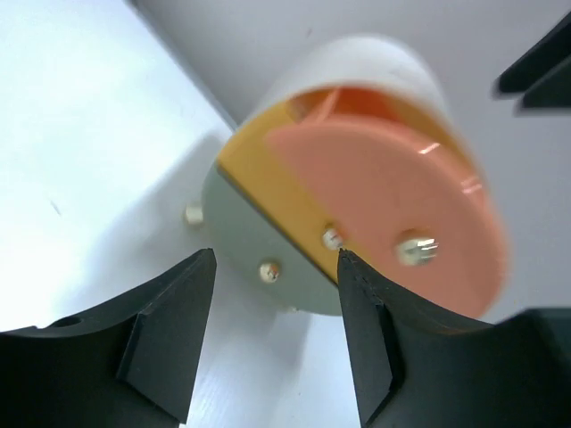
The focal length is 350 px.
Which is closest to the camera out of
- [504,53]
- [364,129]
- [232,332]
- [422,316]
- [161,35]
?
[422,316]

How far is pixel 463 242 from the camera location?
0.691 ft

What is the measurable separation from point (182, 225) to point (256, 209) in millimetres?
107

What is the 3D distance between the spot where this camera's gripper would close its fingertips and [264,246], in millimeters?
175

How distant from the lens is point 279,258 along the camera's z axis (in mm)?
327

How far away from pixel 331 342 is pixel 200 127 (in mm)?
326

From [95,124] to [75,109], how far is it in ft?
0.069

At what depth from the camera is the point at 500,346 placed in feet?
0.134

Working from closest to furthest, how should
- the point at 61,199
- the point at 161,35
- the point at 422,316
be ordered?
the point at 422,316 → the point at 61,199 → the point at 161,35

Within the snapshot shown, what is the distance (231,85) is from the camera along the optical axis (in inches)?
21.97

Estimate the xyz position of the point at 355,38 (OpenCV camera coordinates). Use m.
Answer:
(0.067, -0.176, 0.347)

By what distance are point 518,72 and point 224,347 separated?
0.329 m

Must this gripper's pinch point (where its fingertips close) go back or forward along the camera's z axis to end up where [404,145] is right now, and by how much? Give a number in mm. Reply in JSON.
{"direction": "forward", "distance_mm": 40}

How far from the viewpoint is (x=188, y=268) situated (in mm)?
117

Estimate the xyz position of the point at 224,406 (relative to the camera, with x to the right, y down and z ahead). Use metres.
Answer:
(-0.057, 0.168, 0.305)

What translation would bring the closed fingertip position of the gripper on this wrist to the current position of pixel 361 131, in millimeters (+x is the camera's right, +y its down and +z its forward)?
(46, -64, 41)

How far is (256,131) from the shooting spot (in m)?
0.247

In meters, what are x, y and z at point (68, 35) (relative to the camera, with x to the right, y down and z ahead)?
(-0.230, -0.187, 0.360)

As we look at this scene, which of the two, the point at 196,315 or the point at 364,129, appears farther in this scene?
the point at 364,129

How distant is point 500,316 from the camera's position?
2.047 ft

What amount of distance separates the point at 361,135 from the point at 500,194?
0.422 meters

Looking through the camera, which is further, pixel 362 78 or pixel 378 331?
pixel 362 78

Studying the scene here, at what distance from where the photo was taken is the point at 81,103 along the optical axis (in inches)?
13.20

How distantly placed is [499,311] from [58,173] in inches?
27.13

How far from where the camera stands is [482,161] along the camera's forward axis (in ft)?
1.634

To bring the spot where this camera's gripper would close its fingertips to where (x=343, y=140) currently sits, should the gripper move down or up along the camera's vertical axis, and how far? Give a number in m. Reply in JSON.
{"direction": "up", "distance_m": 0.060}

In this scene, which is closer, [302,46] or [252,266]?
[252,266]
